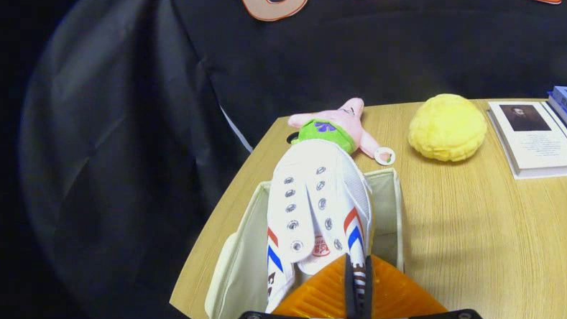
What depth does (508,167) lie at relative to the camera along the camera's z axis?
0.985 feet

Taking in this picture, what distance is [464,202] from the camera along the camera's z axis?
0.307 m

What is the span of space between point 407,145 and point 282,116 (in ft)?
1.934

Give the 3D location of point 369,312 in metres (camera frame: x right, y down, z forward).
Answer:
(0.029, 0.074, 0.074)

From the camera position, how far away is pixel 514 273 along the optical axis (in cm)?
16.9

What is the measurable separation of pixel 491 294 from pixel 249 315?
0.327 m

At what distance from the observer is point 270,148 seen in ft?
2.580

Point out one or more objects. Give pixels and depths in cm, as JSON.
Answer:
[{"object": "pink plush toy", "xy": [343, 125], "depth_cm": 47.9}, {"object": "shoe", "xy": [317, 215], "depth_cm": 15.5}, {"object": "wooden table", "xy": [526, 236], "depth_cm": 19.3}, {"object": "yellow plush ball", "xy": [448, 127], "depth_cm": 34.1}, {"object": "open storage box", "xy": [238, 265], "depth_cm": 25.8}]

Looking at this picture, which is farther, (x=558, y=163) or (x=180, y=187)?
(x=180, y=187)

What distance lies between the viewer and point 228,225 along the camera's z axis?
580 millimetres

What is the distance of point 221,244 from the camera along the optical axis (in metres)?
0.536

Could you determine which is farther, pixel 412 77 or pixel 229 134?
pixel 229 134

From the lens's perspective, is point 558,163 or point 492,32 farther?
point 492,32

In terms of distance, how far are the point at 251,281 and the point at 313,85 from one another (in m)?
0.739

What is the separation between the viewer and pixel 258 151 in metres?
0.814

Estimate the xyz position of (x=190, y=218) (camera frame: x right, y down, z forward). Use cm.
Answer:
(-40.7, 27.0, 90.9)

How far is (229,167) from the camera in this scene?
1050 millimetres

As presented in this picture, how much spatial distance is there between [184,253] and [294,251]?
3.018ft
